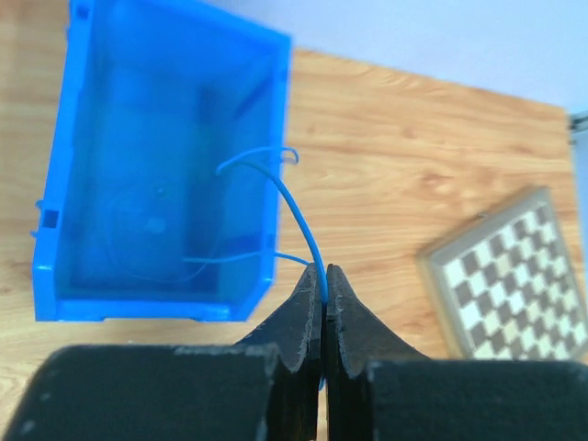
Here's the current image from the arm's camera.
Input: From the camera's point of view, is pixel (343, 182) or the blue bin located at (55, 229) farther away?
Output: Pixel (343, 182)
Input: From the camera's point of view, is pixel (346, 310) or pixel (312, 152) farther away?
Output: Pixel (312, 152)
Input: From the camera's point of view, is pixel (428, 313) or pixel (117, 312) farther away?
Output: Pixel (428, 313)
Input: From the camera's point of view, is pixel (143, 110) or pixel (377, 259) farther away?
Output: Pixel (377, 259)
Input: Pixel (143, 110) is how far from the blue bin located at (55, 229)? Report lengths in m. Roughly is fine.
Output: 0.17 m
